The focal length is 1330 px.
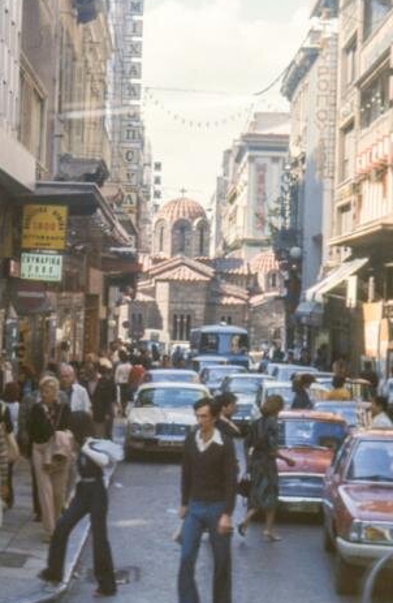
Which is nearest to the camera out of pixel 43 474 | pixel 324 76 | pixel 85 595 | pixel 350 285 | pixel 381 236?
pixel 85 595

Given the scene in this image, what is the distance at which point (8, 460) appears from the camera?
1415 centimetres

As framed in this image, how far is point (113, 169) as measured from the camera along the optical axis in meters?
68.3

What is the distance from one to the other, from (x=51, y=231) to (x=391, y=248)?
1627 cm

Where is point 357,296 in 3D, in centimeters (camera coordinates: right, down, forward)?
(553, -18, 4594)

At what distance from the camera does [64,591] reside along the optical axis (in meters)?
12.0

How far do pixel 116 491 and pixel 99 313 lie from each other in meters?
32.9

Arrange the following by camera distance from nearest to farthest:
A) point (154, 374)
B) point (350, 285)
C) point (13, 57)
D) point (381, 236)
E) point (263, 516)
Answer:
point (263, 516) < point (13, 57) < point (154, 374) < point (381, 236) < point (350, 285)

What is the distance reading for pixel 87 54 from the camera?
4695 centimetres

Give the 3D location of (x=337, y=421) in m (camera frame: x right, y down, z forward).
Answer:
(2.06, 1.75, 19.51)

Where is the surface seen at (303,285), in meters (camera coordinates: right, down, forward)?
(5.83, -0.85, 72.40)

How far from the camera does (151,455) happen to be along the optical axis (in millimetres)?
26852

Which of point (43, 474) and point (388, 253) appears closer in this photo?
point (43, 474)

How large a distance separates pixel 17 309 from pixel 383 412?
1175 centimetres

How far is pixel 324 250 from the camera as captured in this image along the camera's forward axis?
60.8 m

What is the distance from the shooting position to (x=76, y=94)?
42200mm

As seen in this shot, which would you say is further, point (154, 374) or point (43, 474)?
point (154, 374)

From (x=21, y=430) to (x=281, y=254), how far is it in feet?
178

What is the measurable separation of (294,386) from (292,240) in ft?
167

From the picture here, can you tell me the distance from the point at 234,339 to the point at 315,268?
20.5ft

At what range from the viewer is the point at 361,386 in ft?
101

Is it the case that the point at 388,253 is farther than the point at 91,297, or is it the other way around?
the point at 91,297

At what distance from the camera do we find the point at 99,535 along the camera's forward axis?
12.1 m
